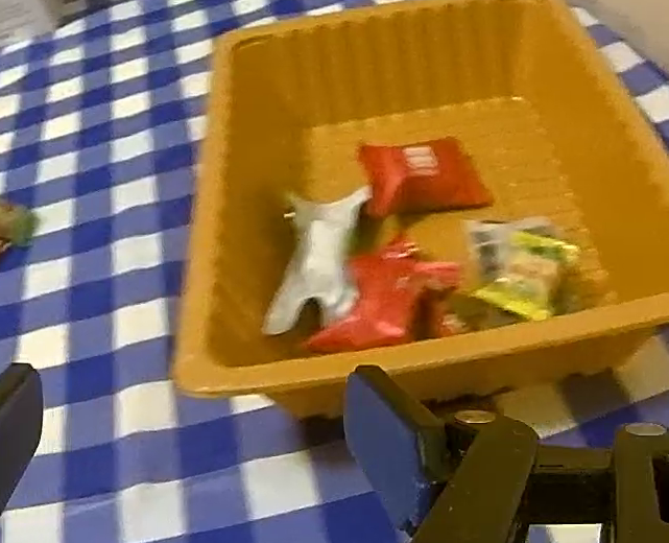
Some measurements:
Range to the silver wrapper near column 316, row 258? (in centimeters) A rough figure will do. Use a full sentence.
The silver wrapper near column 316, row 258 has a depth from the camera of 37 cm.
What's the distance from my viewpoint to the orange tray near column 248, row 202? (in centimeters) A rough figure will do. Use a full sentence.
The camera is separated from the orange tray near column 248, row 202 by 38 cm.
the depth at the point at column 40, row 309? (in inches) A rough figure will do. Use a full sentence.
From the lens, the point at column 40, row 309 is about 16 in away.
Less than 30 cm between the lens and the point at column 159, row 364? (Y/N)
N.
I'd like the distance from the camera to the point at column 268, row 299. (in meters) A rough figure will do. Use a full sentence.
Measured from the camera, the point at column 268, row 299 is 0.36 m away.
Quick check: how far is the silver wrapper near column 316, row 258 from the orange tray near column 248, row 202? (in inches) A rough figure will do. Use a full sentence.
Measured in 3D, the distance from the silver wrapper near column 316, row 258 to the orange tray near column 248, row 202 is 2 in.
